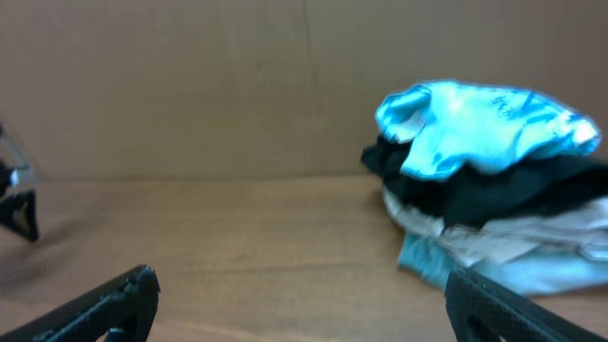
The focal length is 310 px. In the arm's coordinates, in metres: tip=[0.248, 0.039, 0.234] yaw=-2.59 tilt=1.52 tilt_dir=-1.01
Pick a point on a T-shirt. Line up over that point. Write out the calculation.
T-shirt: at (484, 128)
Where the gripper would land: below the picture
Error right in the picture ≈ 0.193 m
Error up in the picture ≈ 0.253 m
Picture right, in the arm's axes = (cos(yaw), sin(yaw)) = (cos(-2.59), sin(-2.59)) = (-0.852, -0.524)
Picture up, in the arm's axes = (-sin(yaw), cos(yaw)) = (0.524, -0.852)
Move = error right · picture right + error up · picture up = 0.193 · (-0.852, -0.524) + 0.253 · (0.524, -0.852) = (-0.032, -0.317) m
Target = tip + move = (0.248, 0.039) + (-0.032, -0.317) = (0.216, -0.278) m
Distance to move = √((-0.032)² + (-0.317)²) = 0.319 m
Already lined up (within 0.02 m)? 0.319 ≥ 0.02, so no
